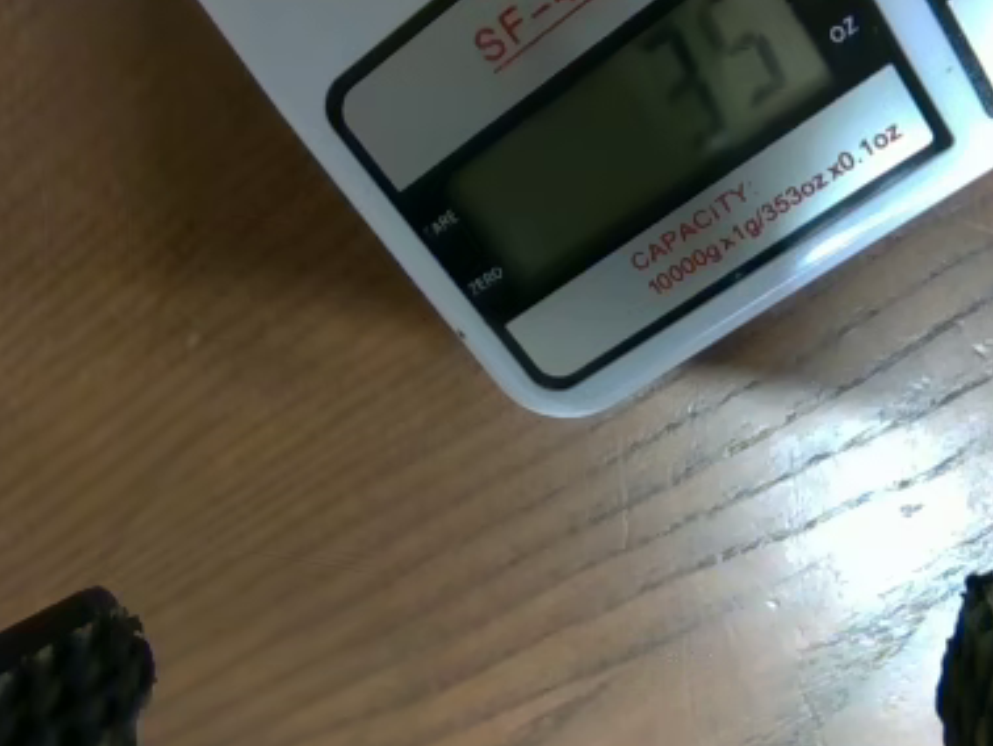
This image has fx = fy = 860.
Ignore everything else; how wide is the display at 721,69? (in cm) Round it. 2 centimeters
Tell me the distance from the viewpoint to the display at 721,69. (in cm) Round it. 11 centimeters
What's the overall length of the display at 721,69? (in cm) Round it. 5 centimeters
